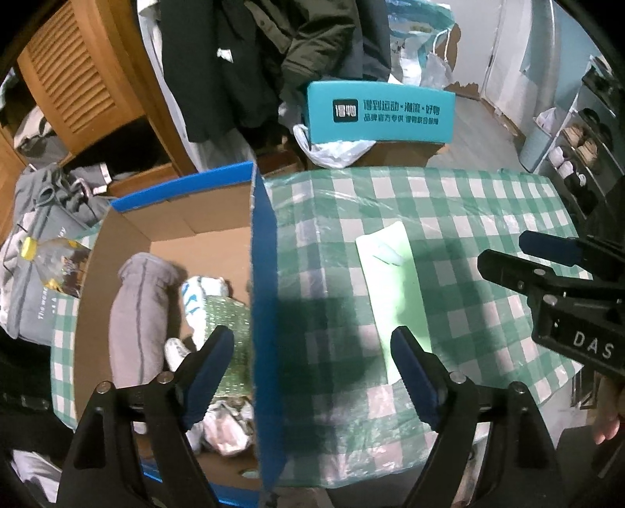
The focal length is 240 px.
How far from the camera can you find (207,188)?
0.24 metres

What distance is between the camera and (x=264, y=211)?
0.24 m

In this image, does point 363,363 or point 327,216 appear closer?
point 363,363

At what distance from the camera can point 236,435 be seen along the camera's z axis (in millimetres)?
184

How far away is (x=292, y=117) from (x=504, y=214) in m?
0.51

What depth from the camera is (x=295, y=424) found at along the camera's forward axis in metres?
0.21

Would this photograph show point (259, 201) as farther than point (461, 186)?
No

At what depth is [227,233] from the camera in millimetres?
322

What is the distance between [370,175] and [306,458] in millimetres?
379

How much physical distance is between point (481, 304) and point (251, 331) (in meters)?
0.29

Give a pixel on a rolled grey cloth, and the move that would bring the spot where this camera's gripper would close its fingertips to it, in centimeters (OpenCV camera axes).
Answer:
(136, 313), offset (-19.0, 2.0, 7.6)

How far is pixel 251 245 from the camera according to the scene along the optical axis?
0.18m

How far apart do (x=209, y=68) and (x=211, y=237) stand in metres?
0.37

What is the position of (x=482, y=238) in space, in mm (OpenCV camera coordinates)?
(265, -38, 302)

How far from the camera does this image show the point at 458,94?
3.817ft

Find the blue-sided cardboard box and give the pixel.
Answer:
(265,297)

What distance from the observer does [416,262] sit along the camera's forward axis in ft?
0.95

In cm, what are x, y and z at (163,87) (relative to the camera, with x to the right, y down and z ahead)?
(-37.1, -43.9, 39.0)

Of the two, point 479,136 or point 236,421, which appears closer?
point 236,421
